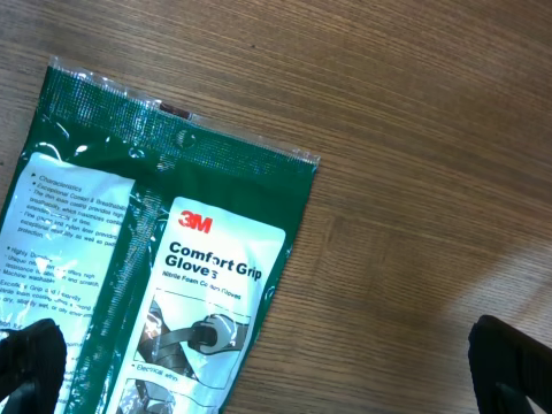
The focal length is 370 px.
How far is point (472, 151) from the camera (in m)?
0.240
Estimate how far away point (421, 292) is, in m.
0.231
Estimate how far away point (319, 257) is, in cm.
21.8
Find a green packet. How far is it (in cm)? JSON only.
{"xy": [148, 224], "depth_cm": 19.3}
